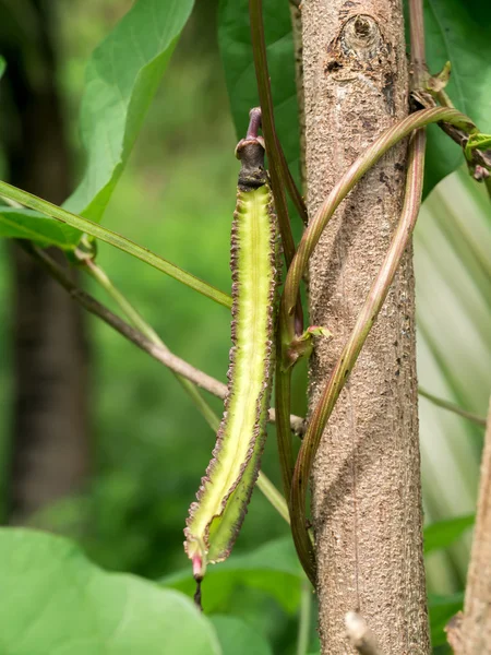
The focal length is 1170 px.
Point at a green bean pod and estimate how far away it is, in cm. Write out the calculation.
Location: (243, 369)
Endpoints: (198, 579), (260, 140)
Span in pixels = sqrt((260 - 198)^2 + (579 - 140)^2) = 443 px
Actual span: about 15.5 cm
Distance = focal length * actual span / span in pixels = 1170 * 15.5 / 443 = 40.9 cm
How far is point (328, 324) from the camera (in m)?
0.44
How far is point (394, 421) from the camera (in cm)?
43.2
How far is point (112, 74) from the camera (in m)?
0.55
